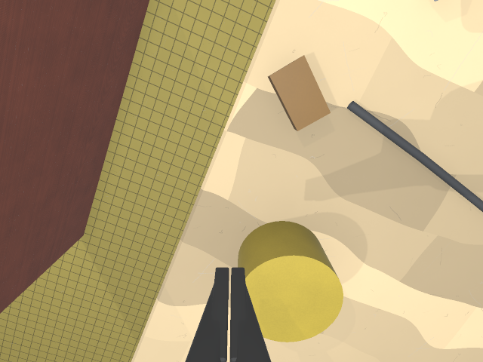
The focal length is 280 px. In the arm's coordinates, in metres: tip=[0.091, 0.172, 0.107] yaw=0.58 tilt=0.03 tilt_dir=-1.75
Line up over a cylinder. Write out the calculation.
Cylinder: pixel (290, 281)
Where the gripper would land: (233, 208)
Gap right in the picture ≈ 0.033 m
Gap up in the picture ≈ -0.024 m
Picture right, in the arm's axes = (cos(yaw), sin(yaw)) = (cos(0.58), sin(0.58)) = (0.836, 0.548)
Picture up, in the arm's axes = (-sin(yaw), cos(yaw)) = (-0.548, 0.836)
Move = gap right × picture right + gap up × picture up = 0.033 × (0.836, 0.548) + (-0.024) × (-0.548, 0.836) = (0.041, -0.002) m
Target = tip + move = (0.091, 0.172) + (0.041, -0.002) = (0.132, 0.170) m
Length of the move = √(0.041² + (-0.002)²) = 0.041 m
Lined up already (within 0.02 m)? 0.041 ≥ 0.02, so no
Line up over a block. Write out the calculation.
Block: pixel (299, 93)
Where the gripper would land: (233, 208)
Gap right in the picture ≈ 0.035 m
Gap up in the picture ≈ 0.073 m
Picture right, in the arm's axes = (cos(yaw), sin(yaw)) = (cos(0.58), sin(0.58)) = (0.836, 0.548)
Picture up, in the arm's axes = (-sin(yaw), cos(yaw)) = (-0.548, 0.836)
Move = gap right × picture right + gap up × picture up = 0.035 × (0.836, 0.548) + 0.073 × (-0.548, 0.836) = (-0.011, 0.080) m
Target = tip + move = (0.091, 0.172) + (-0.011, 0.080) = (0.080, 0.252) m
Length of the move = √((-0.011)² + 0.080²) = 0.081 m
Lined up already (within 0.02 m)? 0.081 ≥ 0.02, so no
